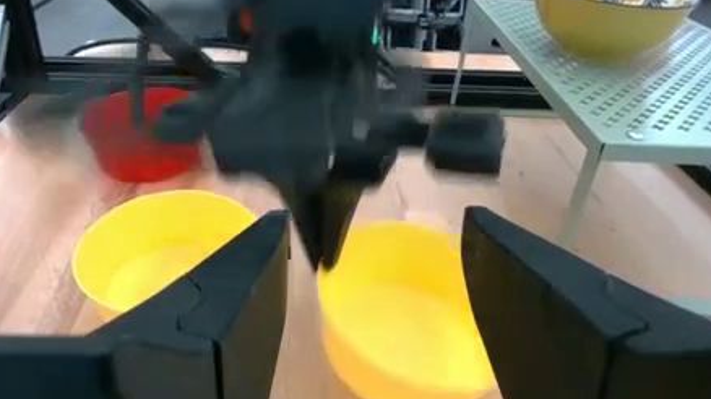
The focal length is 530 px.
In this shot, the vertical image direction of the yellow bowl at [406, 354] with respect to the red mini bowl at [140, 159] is down.
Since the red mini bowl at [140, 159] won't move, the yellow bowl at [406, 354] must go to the left in the image to meet it.
